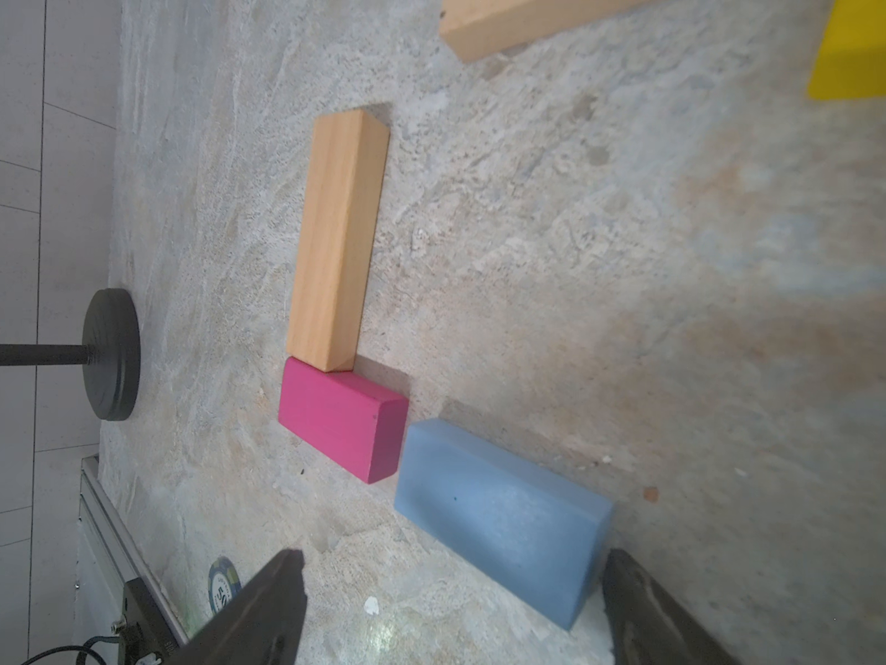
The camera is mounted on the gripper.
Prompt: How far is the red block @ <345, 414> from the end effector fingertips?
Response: 6.4 centimeters

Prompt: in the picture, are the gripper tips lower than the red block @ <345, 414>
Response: yes

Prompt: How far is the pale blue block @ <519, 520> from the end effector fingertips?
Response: 2.0 centimeters

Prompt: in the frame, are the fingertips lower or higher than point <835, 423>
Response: lower

